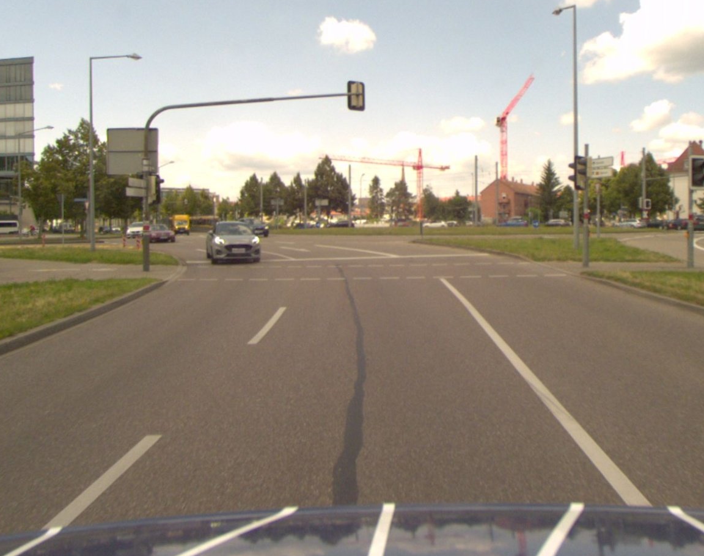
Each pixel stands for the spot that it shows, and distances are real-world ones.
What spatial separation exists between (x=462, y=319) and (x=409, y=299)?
2573 mm

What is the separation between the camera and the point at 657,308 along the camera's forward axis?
8.96m

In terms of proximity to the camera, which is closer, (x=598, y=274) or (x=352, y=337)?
(x=352, y=337)

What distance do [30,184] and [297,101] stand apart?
4845cm

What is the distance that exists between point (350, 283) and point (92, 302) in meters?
5.97

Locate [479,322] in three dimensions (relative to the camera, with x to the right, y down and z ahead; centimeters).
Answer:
(202, 69, 869)

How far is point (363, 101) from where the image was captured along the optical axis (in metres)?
18.5

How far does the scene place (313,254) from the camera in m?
25.8

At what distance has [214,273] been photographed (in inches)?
736

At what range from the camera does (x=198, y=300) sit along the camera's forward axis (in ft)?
40.5

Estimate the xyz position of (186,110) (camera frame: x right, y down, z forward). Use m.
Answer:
(-5.28, -5.43, 17.93)

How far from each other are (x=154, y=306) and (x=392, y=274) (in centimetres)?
694

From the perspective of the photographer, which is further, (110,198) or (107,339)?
(110,198)

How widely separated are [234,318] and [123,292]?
170 inches

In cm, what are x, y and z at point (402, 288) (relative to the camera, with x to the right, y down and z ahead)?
(124, 23, 1315)

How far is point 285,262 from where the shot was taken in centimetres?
2212

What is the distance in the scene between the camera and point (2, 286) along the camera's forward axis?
14.8 meters

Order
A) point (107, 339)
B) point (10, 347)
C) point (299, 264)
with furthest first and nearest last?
point (299, 264) → point (107, 339) → point (10, 347)

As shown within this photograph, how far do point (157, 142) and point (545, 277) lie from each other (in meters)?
12.9

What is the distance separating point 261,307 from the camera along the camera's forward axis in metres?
11.1

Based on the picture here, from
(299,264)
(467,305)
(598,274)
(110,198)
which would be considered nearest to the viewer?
(467,305)

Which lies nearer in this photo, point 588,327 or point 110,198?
point 588,327

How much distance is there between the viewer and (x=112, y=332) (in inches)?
366
